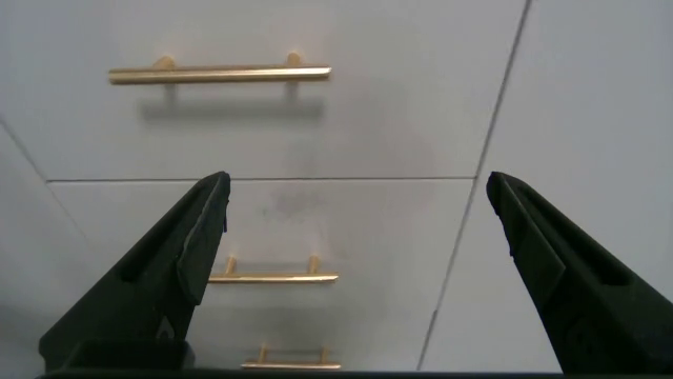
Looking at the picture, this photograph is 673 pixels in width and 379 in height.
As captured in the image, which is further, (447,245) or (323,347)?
(323,347)

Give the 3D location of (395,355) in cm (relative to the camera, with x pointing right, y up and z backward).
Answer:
(9.5, -25.9, -53.3)

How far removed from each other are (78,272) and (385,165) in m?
0.363

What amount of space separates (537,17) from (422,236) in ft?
0.678

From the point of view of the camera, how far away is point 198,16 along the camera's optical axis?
208mm

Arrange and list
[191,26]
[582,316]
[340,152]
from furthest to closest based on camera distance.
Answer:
1. [340,152]
2. [191,26]
3. [582,316]

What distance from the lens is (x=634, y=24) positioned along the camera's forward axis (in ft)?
0.695

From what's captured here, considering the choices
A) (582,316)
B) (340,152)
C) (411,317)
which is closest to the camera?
(582,316)

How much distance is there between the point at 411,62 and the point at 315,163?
0.352ft

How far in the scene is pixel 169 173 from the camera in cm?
28.8

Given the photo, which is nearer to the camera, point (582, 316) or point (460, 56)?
point (582, 316)

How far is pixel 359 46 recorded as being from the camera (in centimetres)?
22.1

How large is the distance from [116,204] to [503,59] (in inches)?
13.34

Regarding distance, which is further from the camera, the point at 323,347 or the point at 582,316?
the point at 323,347

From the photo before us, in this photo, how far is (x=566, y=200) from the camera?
0.310m

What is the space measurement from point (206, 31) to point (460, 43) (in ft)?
0.529

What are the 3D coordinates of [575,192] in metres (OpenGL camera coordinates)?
(0.215, -0.003, -0.303)

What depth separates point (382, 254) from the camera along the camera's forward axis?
14.19 inches

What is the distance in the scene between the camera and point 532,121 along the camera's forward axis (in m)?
0.257

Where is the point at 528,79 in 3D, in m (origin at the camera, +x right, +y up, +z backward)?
(0.134, 0.076, -0.235)

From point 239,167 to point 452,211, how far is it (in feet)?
0.642

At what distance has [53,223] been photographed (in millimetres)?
329

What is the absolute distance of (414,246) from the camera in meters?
0.353
